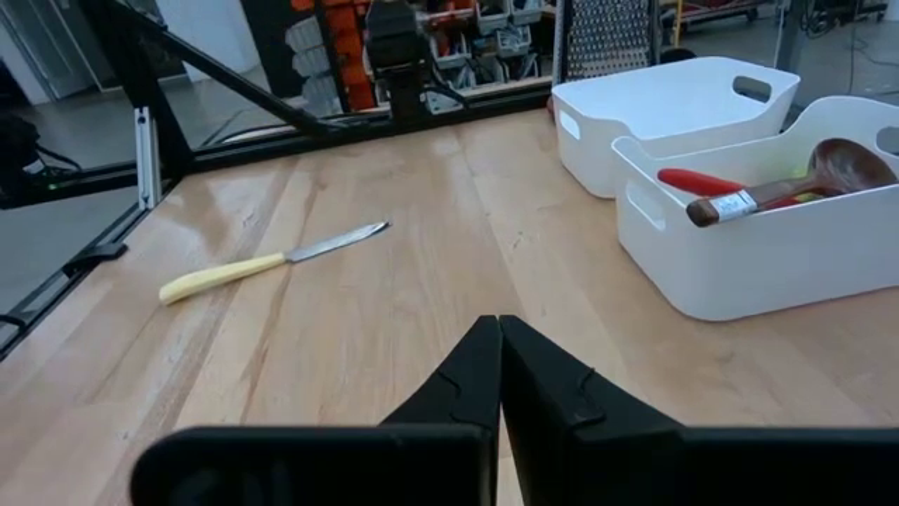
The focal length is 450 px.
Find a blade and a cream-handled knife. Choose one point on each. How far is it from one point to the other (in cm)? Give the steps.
Blade: at (329, 245), depth ≈ 44.5 cm
Cream-handled knife: at (201, 280), depth ≈ 40.6 cm
Difference in the image plane ≈ 11.1 cm
Depth difference = 44.5 - 40.6 = 3.9 cm
Straight-line distance = √(difference in the image plane² + depth difference²) = √(11.1² + 3.9²) = 11.8 cm
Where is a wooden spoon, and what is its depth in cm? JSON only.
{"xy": [847, 169], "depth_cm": 30.8}
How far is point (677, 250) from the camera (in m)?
0.270
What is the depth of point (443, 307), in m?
0.340
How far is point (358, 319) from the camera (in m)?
0.343
